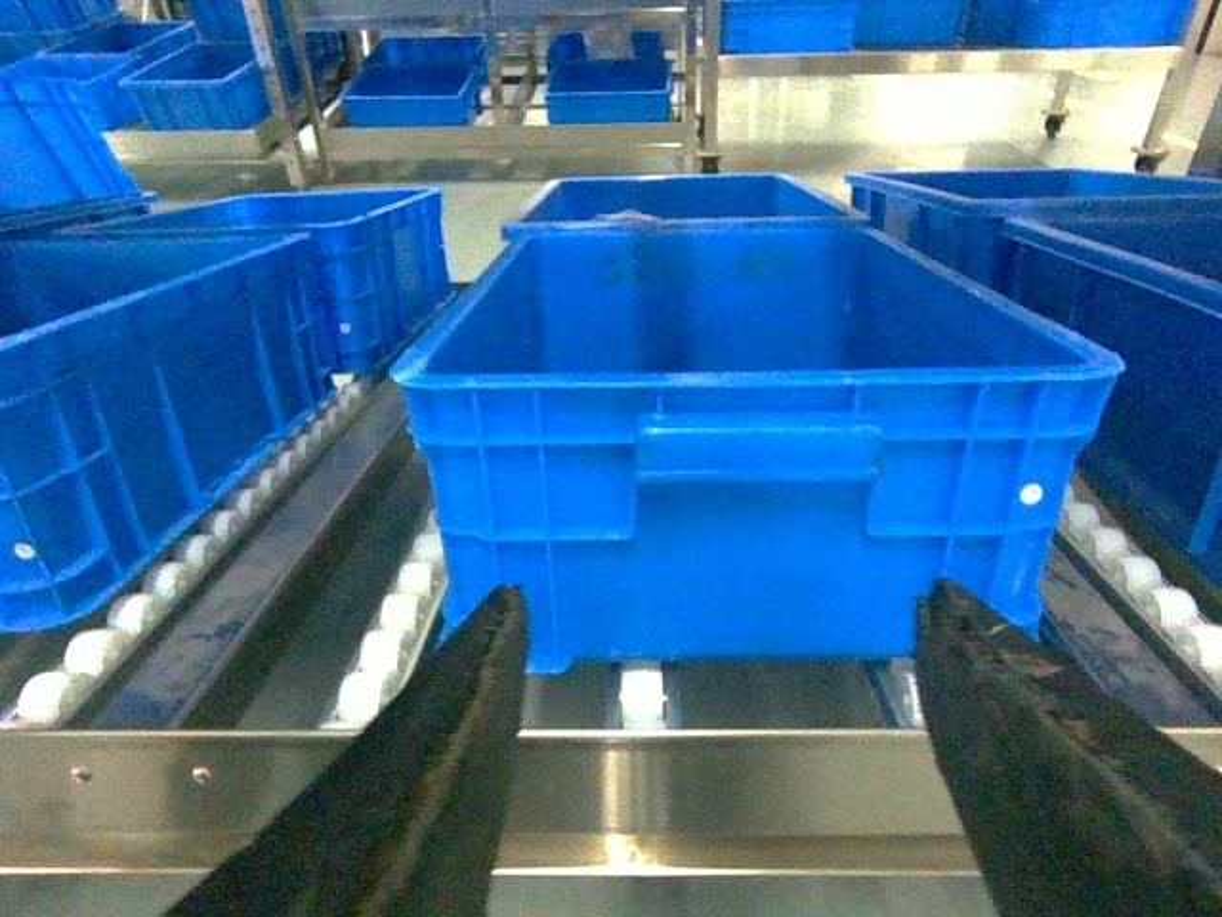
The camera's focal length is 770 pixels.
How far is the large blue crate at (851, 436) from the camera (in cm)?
34.5
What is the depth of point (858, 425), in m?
0.326
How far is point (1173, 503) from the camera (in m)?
0.543
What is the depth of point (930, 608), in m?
0.096
